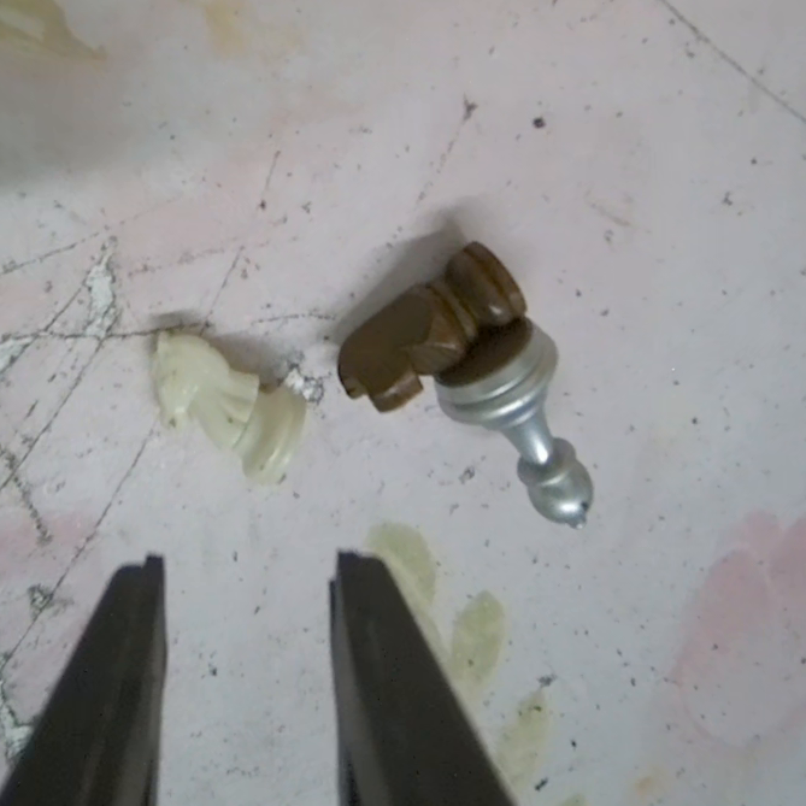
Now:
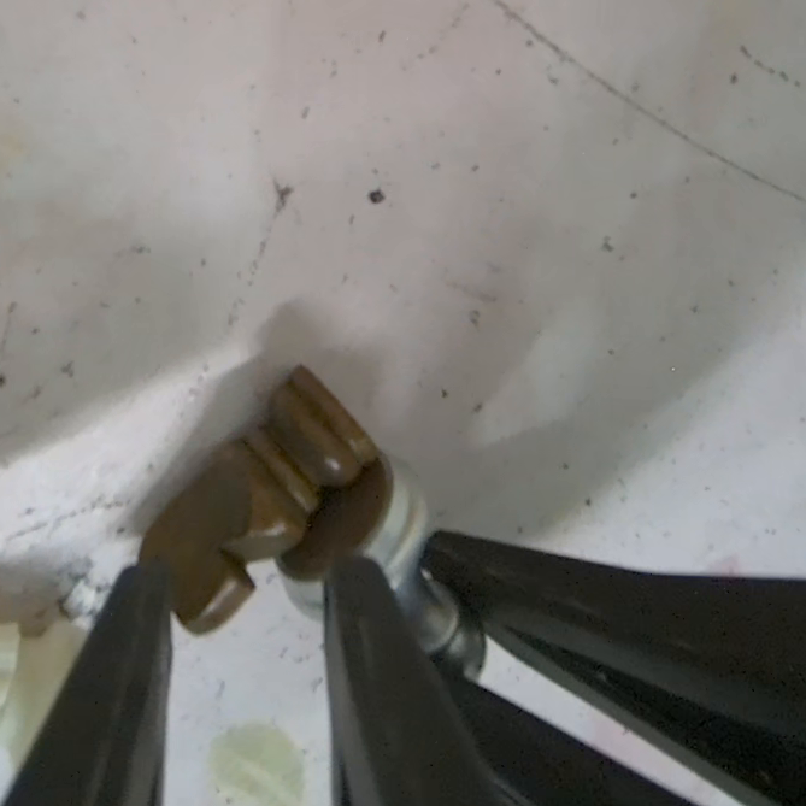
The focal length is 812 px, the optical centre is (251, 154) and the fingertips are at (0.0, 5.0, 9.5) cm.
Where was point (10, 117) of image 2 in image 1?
[293, 21]
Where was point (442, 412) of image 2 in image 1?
[575, 309]
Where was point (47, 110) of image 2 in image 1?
[317, 20]
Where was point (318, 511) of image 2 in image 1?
[477, 341]
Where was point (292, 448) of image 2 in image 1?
[465, 293]
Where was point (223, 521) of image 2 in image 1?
[407, 332]
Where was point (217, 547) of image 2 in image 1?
[400, 350]
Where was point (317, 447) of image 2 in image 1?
[484, 295]
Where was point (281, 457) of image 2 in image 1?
[456, 297]
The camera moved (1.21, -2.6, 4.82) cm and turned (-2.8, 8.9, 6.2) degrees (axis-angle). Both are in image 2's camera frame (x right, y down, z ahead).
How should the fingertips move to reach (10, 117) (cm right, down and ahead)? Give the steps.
In image 1: (293, 21)
Lens distortion: small
Without the rotation = (293, 21) rotated by (2.8, -8.9, -6.2) degrees = (149, -18)
Disparity in x = 149 − 10 = 139 px
Pixels from centre = 149 − 251 = -102 px
Depth = (focal length × move right − pixels from centre × move ahead) / disparity = (812 × 1.21 − (-102) × 4.82) / 139 = (982.52 − (-491.64)) / 139 = 1474.16 / 139 = 10.6 cm
Right of the camera = (x − centre x) × depth / focal length = (10 − 251) × 10.6 / 812 = -3.1 cm
Down from the camera = (y − centre y) × depth / focal length = (117 − 154) × 10.6 / 812 = -0.5 cm
From the fingertips = (right, down, depth) − fingertips = (-3.1, -0.5, 10.6) − (0.0, 5.0, 9.5) = (-3.1, -5.5, 1.1) cm
Between the fingers? no
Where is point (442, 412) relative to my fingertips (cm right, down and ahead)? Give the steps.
In image 1: (575, 309)
Lens distortion: small
Without the rotation = (575, 309) rotated by (2.8, -8.9, -6.2) degrees = (446, 235)
Disparity in y = 235 − 412 = -177 px
Pixels from centre = 235 − 154 = 81 px
Depth = (focal length × move down − pixels from centre × move ahead) / disparity = (812 × (-2.6) − 81 × 4.82) / (-177) = (-2111.2 − 390.42) / (-177) = -2501.62 / (-177) = 14.1 cm
Right of the camera ≈ 3.3 cm
Down from the camera ≈ 4.2 cm
From the fingertips = (right, down, depth) − fingertips = (3.3, 4.2, 14.1) − (0.0, 5.0, 9.5) = (3.3, -0.8, 4.6) cm
Between the fingers? no
